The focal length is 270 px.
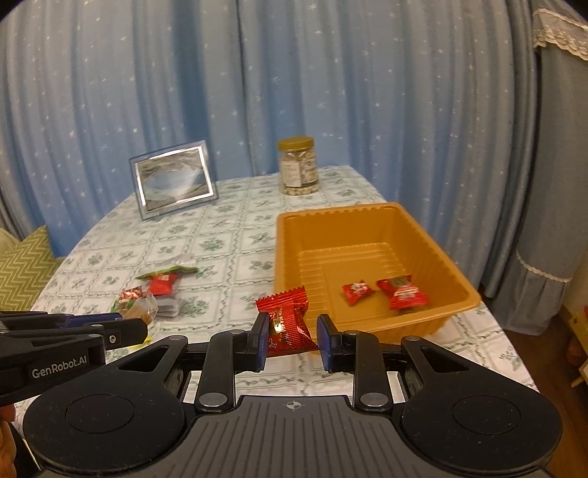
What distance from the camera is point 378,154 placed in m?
0.981

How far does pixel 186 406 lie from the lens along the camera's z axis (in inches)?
2.17

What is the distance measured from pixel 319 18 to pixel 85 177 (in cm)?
105.3

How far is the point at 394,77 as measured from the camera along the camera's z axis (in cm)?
81.0

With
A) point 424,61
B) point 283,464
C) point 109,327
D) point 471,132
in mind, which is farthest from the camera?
point 471,132

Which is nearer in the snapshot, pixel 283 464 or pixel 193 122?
pixel 283 464

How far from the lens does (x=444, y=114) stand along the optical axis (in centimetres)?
85.6

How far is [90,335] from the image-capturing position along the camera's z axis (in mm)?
103

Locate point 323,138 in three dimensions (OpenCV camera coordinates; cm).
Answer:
(10.5, -39.6, 88.4)

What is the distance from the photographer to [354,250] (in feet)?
1.520

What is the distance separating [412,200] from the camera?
1.030m

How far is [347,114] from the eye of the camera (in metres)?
0.831

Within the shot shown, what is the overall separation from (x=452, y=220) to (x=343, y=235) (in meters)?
1.020

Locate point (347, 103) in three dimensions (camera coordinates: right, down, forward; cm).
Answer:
(18.5, -50.5, 81.2)

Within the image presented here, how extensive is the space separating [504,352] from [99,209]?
132.4 cm

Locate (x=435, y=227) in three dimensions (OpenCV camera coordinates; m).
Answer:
(0.683, -0.128, 1.188)

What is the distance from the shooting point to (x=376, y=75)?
0.814m

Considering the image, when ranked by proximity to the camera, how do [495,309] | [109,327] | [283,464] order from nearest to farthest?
[283,464] < [109,327] < [495,309]

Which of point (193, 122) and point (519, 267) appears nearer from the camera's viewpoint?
point (193, 122)

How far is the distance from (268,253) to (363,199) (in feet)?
0.921

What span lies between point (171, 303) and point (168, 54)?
2.784 ft

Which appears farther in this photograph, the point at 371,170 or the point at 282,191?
the point at 371,170

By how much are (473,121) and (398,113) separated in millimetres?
399
